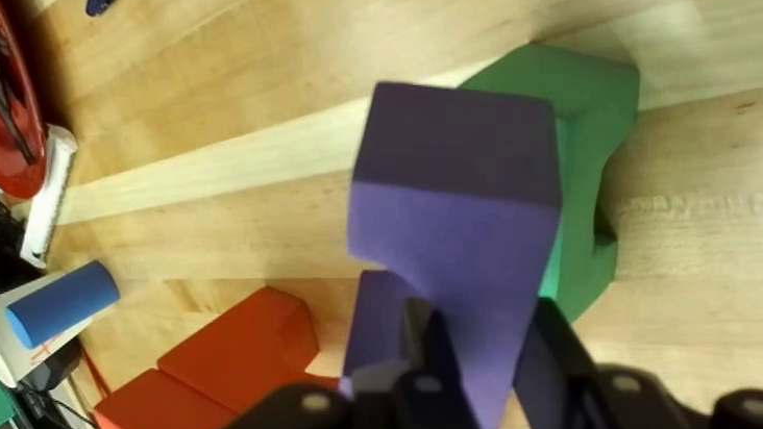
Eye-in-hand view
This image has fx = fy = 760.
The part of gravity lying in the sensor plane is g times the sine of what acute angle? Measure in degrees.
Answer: 52
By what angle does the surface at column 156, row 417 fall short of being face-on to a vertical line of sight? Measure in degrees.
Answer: 87
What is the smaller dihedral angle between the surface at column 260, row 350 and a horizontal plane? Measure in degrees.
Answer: 90
